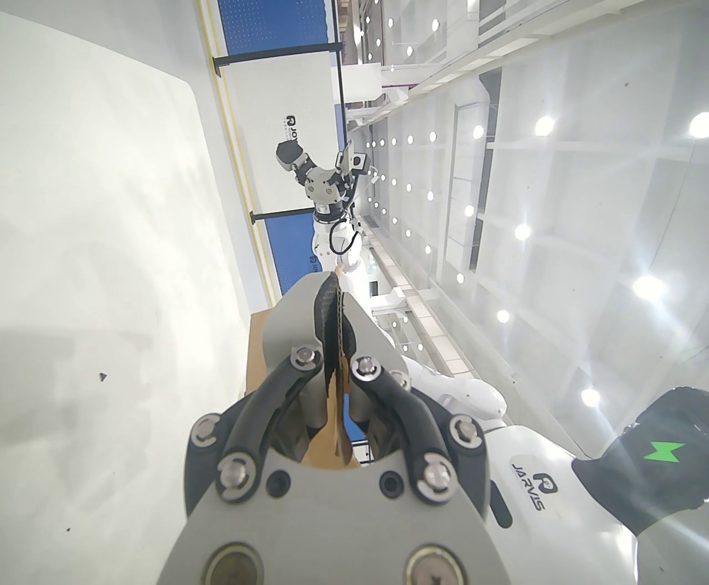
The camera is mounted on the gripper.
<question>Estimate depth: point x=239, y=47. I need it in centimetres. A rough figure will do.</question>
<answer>229</answer>
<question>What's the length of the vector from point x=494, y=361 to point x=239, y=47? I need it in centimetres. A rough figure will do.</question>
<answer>595</answer>
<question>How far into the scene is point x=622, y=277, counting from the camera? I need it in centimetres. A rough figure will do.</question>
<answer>303</answer>
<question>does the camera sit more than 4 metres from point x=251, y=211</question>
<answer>No</answer>
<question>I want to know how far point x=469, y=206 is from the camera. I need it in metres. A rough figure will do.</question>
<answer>5.31</answer>
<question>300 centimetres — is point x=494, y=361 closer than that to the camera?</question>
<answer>No</answer>
